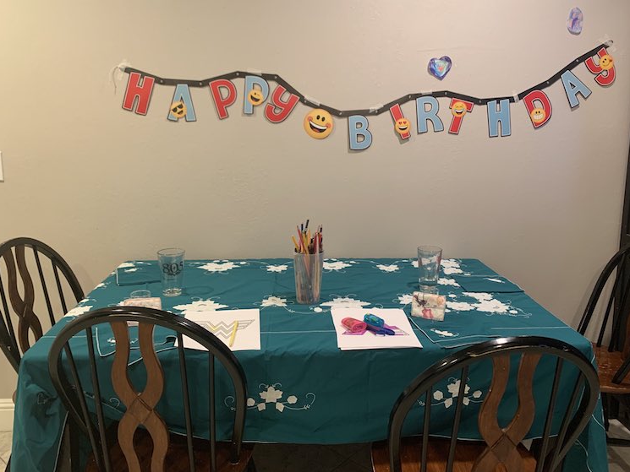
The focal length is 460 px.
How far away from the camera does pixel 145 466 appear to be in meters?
1.20

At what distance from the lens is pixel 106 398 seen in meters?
1.20

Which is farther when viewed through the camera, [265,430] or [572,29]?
[572,29]

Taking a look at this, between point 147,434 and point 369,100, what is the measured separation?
150cm

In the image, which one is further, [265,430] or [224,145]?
[224,145]

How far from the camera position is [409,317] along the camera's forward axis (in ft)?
4.64

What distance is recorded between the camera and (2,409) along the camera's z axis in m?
2.15

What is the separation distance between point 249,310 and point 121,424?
511mm

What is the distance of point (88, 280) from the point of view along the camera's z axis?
81.8 inches

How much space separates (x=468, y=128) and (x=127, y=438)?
1728 millimetres

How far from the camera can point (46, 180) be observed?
1.98 m

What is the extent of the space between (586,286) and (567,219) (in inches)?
13.5

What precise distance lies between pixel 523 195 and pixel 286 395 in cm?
147

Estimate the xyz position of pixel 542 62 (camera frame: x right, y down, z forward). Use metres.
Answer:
(0.97, -0.74, 1.97)

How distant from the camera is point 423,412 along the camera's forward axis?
48.2 inches

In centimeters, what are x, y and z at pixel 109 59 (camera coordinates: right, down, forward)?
(-84, -72, 189)

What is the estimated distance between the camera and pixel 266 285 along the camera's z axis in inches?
67.4

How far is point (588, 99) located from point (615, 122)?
6.3 inches

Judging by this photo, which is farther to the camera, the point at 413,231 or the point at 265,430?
the point at 413,231

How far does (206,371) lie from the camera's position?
3.87 ft

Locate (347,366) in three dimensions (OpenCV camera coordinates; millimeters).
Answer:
(87, 344, 1216)
